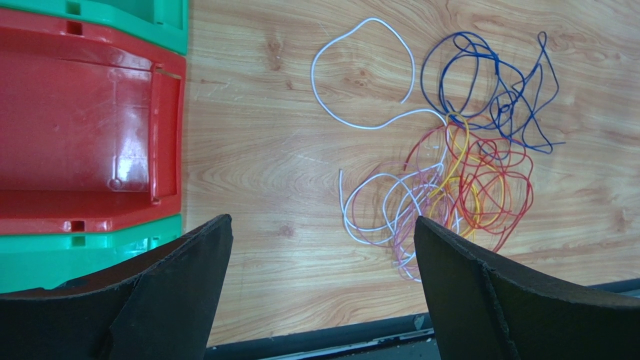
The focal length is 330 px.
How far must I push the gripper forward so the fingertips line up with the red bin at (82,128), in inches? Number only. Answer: 4.3
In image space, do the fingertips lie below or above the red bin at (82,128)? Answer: below
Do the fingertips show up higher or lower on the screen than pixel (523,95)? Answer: lower
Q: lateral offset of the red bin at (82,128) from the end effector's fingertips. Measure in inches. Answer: 7.4 left
